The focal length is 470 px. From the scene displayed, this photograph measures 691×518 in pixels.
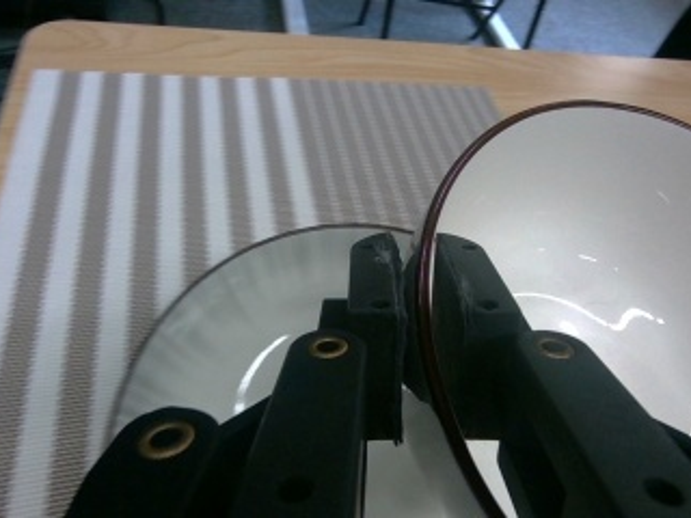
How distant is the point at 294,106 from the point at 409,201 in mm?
101

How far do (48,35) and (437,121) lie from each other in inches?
10.20

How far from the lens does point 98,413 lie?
0.183 m

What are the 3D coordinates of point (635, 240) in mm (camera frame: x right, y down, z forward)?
(102, -6, 158)

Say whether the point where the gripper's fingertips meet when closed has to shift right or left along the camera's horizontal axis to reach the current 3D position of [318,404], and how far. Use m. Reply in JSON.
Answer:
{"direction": "left", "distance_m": 0.019}

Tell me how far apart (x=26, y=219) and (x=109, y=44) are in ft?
0.490

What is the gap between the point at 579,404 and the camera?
0.056 m

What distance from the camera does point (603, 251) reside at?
0.525ft

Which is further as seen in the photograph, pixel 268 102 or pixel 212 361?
pixel 268 102

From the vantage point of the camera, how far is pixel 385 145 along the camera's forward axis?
297 millimetres

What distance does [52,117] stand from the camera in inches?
10.54

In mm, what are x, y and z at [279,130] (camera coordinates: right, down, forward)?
(-40, -79, 290)

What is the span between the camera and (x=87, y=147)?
0.259 meters

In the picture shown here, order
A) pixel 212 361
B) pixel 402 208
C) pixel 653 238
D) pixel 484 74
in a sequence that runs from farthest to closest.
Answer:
1. pixel 484 74
2. pixel 402 208
3. pixel 212 361
4. pixel 653 238

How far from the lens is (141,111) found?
282mm

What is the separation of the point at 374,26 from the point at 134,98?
4.835ft

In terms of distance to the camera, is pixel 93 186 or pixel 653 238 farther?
pixel 93 186

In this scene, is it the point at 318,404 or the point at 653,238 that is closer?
the point at 318,404

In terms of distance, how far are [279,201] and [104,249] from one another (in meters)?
0.088

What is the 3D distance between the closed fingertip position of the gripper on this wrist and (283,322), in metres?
0.107

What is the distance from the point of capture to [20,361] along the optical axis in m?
0.190

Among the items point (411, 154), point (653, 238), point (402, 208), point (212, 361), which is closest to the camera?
point (653, 238)

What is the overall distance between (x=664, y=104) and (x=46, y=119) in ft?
1.507

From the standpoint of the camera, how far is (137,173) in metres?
0.253

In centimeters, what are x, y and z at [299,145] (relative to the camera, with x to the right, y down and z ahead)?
(-2.8, -6.8, 28.5)

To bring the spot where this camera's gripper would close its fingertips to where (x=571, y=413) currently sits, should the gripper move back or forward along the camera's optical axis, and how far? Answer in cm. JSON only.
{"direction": "back", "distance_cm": 5.8}

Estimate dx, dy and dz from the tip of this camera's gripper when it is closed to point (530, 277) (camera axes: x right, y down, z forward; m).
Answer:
(0.050, -0.001, 0.050)
